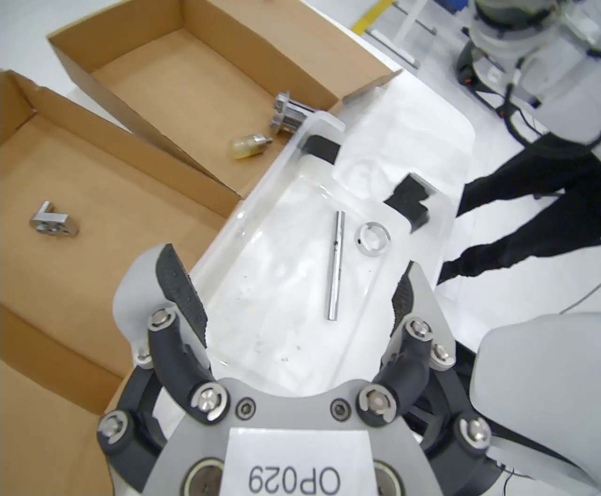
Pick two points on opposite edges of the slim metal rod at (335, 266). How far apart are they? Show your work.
True span ≈ 15.2 cm
Opposite edges: (332, 320), (340, 211)
Apparent span = √((340 − 332)² + (320 − 211)²) = 109 px
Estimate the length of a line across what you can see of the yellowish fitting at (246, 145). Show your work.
True span ≈ 6.1 cm
Opposite edges: (230, 150), (272, 139)
Apparent span = √((272 − 230)² + (150 − 139)²) = 43 px
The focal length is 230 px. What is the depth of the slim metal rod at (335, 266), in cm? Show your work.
Distance from the camera = focal length × true span / apparent span = 230 × 15.2 / 109 = 32.1 cm
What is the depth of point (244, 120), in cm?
33.0
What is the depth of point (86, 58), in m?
0.267
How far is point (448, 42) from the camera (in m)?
1.915
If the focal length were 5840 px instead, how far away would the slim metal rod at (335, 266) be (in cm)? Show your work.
Distance from the camera = focal length × true span / apparent span = 5840 × 15.2 / 109 = 814.4 cm
